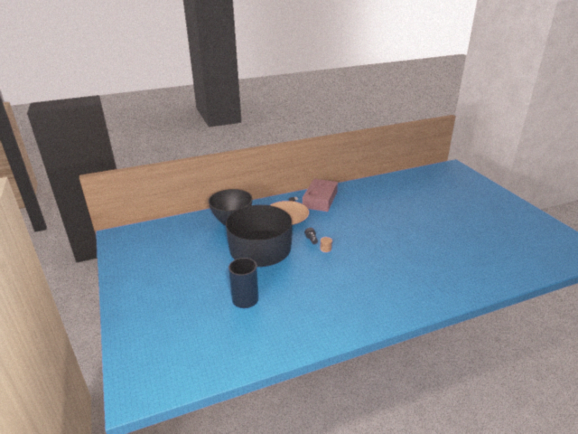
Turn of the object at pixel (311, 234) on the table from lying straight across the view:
75 degrees
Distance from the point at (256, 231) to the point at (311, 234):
0.174 m
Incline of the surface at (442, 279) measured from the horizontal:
0 degrees
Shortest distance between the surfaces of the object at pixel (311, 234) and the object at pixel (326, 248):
0.010 m
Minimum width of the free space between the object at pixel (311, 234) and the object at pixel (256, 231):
0.047 m
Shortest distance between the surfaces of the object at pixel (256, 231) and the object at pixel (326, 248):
0.081 m
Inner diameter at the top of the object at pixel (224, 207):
0.128 m
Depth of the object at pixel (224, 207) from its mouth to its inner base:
0.068 m
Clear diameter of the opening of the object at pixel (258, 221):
0.180 m
